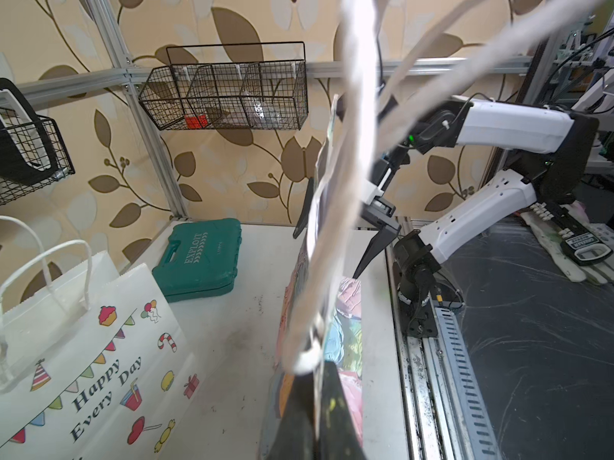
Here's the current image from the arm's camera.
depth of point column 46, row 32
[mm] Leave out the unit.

549

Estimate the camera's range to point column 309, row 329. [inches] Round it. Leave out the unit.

3

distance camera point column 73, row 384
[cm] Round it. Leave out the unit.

28

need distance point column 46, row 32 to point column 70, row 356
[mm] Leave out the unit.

643

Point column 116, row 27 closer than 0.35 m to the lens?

no

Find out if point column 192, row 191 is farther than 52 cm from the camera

yes

